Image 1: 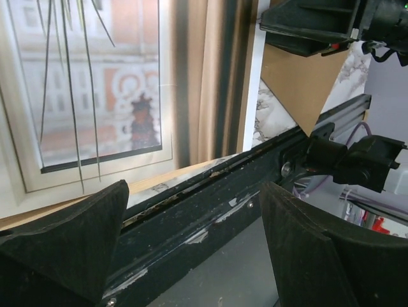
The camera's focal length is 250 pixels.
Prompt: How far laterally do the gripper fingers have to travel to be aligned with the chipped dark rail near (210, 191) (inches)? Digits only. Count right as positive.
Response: +0.5

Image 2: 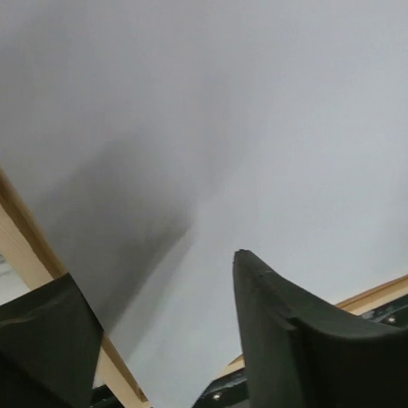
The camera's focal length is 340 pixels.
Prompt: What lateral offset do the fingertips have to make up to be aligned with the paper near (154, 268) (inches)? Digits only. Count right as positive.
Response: -0.7

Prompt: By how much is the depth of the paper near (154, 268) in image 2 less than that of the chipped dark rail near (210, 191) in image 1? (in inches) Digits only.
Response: 4.5

